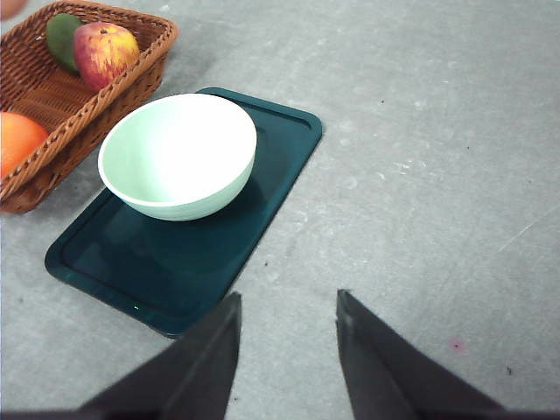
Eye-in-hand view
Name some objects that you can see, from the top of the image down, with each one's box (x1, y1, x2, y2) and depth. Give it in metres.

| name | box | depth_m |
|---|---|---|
| brown wicker basket | [0, 0, 178, 213] | 0.366 |
| green avocado | [46, 13, 84, 74] | 0.455 |
| red yellow apple | [74, 22, 140, 90] | 0.414 |
| dark green tray | [46, 88, 322, 337] | 0.333 |
| light green bowl | [98, 94, 256, 221] | 0.389 |
| orange fruit | [0, 111, 48, 178] | 0.361 |

